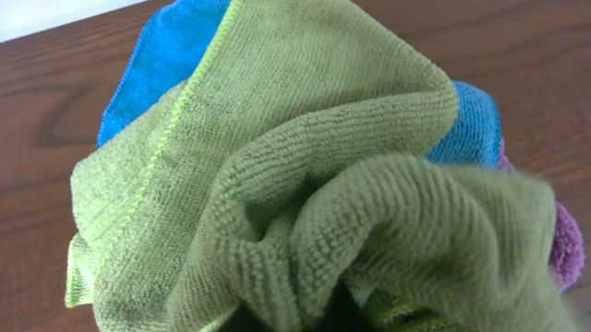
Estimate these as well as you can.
Q1. farther from camera: the point at (74, 230) than the point at (141, 21)?
A1. Nope

Q2. In this picture, how far from the camera is the point at (477, 146)? Report lengths in centimetres.
A2. The distance between the camera and the point at (477, 146) comes out to 11.2 cm.

Q3. If you stretched a string from the point at (477, 146) straight to the point at (476, 69), how long would it be? Report lengths in centimetres.
A3. The vector from the point at (477, 146) to the point at (476, 69) has a length of 13.1 cm.

Q4. Check which of the point at (278, 297) and the point at (476, 69) is farther from the camera.
A4. Given the point at (278, 297) and the point at (476, 69), the farther one from the lens is the point at (476, 69).

Q5. Using depth, how far is the point at (141, 21) from the point at (278, 297)? Report lengths in centimetres.
A5. The straight-line distance between the point at (141, 21) and the point at (278, 297) is 25.1 cm.

Q6. From the viewpoint of this shot, is the point at (35, 269) under 46 cm away?
A6. Yep

Q7. How far is the point at (551, 107) from me, looking through this camera? Report lengths in centimetres.
A7. The camera is separated from the point at (551, 107) by 20.1 cm.

